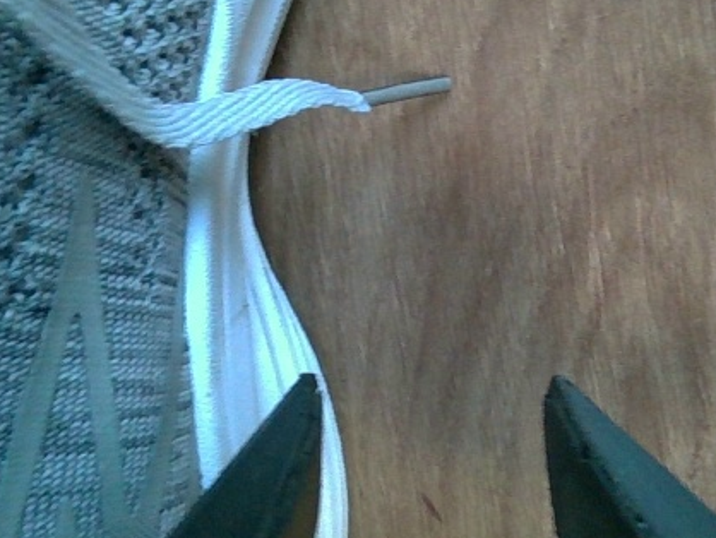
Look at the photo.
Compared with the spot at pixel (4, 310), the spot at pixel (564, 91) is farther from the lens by 49 millimeters.
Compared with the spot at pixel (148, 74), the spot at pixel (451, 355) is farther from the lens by 53 millimeters.
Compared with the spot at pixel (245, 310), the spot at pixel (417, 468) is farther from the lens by 26 millimeters.
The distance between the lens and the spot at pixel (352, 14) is 128 millimeters.
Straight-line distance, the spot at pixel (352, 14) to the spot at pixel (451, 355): 70 millimeters.
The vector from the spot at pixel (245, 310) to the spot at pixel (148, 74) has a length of 49 millimeters.
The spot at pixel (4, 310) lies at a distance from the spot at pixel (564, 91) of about 96 millimeters.
